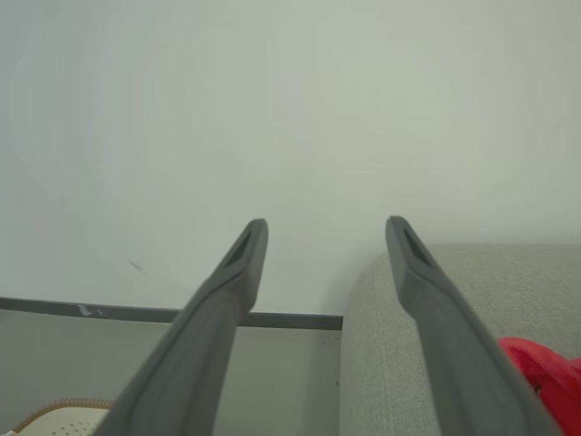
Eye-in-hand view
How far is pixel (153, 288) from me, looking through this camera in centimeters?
69.4 centimeters
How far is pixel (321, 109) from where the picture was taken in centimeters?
42.7 centimeters
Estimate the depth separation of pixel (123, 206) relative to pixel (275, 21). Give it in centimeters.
20.1 centimeters
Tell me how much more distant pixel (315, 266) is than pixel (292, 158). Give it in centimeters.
11.3 centimeters
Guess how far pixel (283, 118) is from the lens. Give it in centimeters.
44.4 centimeters
